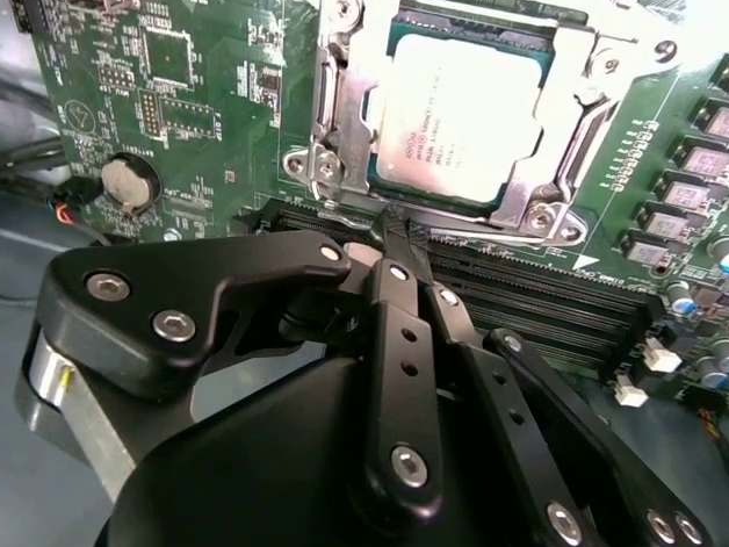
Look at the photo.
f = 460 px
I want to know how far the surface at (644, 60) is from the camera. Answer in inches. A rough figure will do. 5 inches
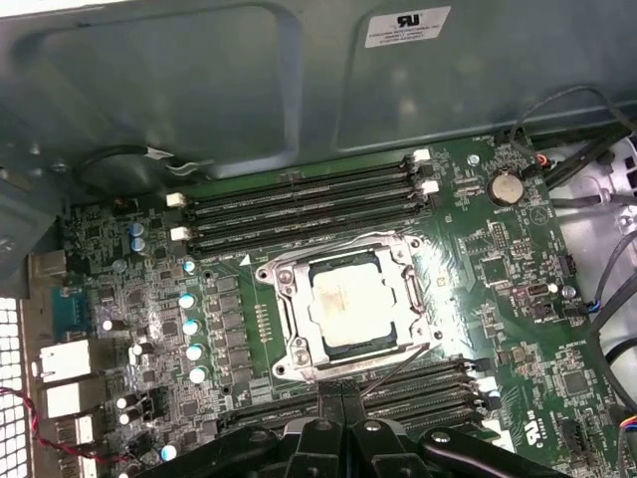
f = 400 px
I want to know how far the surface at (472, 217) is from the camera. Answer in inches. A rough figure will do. 10 inches
